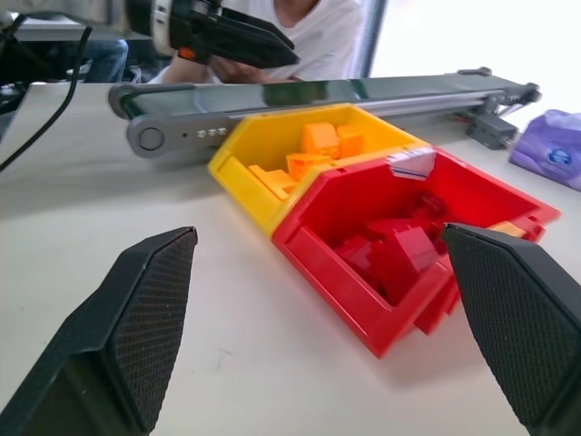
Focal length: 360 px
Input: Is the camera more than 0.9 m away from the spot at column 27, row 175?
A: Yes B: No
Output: B
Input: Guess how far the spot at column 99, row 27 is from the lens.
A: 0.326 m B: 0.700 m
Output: A
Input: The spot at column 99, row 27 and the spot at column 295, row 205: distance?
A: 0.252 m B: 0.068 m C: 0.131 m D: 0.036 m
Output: A
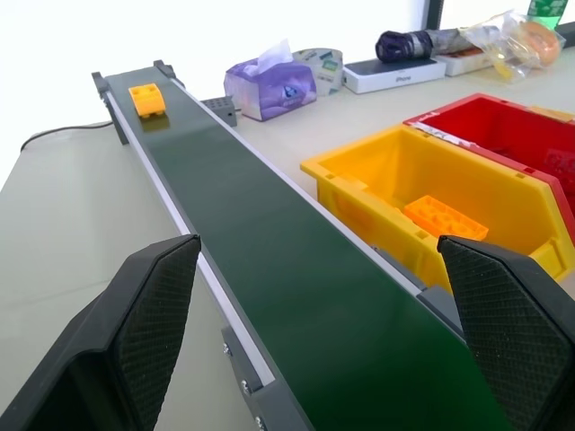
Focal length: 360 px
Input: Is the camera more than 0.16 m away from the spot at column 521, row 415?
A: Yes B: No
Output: B
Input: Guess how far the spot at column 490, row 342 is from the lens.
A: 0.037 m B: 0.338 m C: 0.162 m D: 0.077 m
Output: D
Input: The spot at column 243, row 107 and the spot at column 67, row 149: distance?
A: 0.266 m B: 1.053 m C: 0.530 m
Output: A
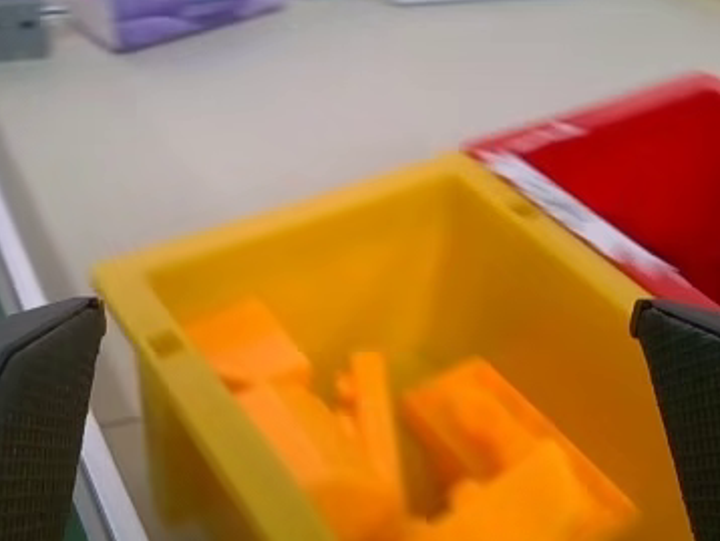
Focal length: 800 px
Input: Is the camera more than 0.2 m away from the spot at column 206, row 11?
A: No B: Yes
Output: B
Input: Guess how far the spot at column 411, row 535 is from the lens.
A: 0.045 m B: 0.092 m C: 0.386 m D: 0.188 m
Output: D
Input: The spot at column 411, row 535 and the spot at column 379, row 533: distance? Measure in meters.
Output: 0.008 m
